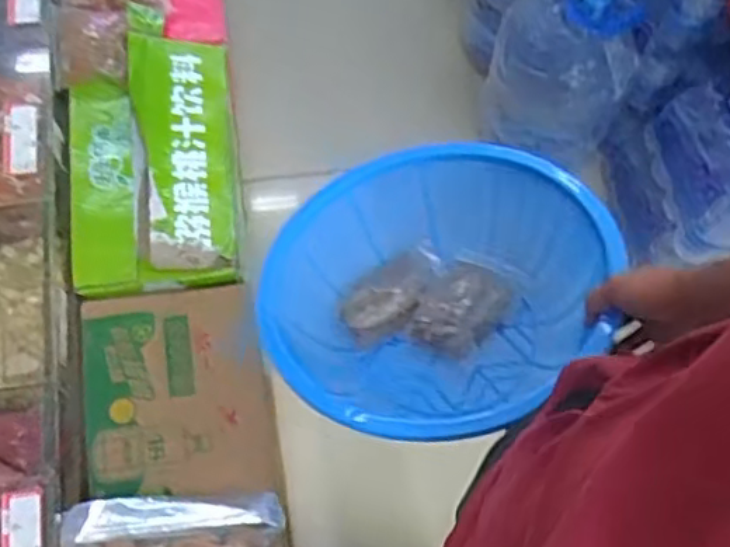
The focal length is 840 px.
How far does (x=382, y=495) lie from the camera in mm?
1381

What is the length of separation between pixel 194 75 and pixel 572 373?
23.30 inches

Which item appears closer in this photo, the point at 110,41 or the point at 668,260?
the point at 110,41

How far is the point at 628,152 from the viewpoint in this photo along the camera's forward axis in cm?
154.4

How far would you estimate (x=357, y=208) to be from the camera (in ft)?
3.034

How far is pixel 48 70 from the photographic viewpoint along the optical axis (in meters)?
0.955

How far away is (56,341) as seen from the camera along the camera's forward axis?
854mm

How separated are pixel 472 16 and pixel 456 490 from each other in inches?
35.37

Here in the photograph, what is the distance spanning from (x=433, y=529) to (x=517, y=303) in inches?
25.08

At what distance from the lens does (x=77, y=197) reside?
94.5cm

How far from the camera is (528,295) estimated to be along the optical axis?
888mm

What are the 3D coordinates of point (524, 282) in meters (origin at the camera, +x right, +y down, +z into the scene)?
(0.169, 0.010, 0.897)

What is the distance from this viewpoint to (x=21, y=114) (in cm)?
88.8

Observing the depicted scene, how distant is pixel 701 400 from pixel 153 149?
2.473 feet

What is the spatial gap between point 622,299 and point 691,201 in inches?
26.37

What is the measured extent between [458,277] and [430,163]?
128 mm

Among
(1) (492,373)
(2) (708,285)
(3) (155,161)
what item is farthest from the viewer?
(3) (155,161)

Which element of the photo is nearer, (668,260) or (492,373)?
(492,373)

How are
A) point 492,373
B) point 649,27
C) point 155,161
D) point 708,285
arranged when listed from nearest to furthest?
point 708,285 → point 492,373 → point 155,161 → point 649,27

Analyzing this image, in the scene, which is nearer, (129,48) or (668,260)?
(129,48)

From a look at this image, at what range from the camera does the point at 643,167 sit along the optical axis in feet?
4.969

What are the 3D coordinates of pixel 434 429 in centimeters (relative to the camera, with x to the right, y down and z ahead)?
(6.0, 13.5, 72.4)

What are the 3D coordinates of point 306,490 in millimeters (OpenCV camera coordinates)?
(-96, 356, 1369)
